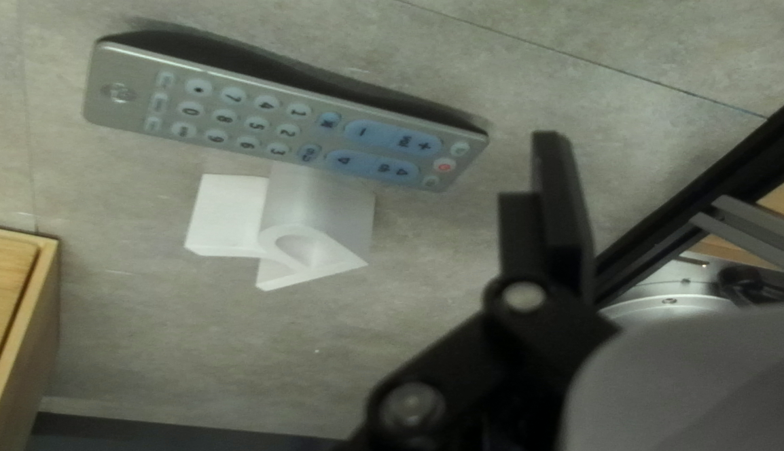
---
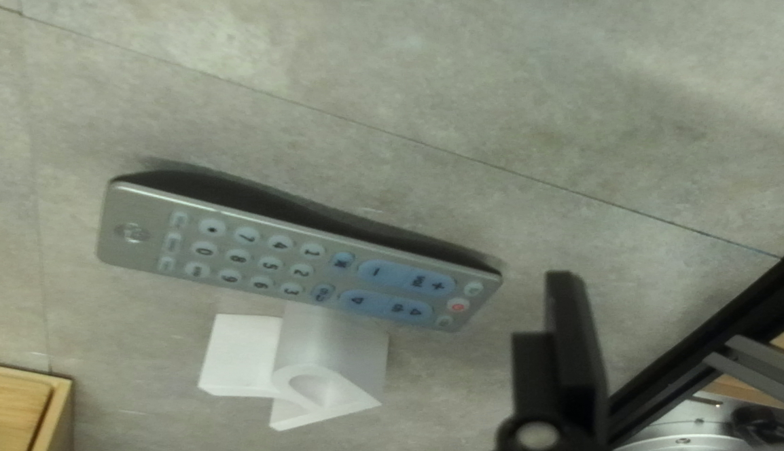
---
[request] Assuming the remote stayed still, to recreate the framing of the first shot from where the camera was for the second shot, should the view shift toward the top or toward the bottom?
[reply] toward the bottom
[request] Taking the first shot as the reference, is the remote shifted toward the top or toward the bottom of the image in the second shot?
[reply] toward the bottom
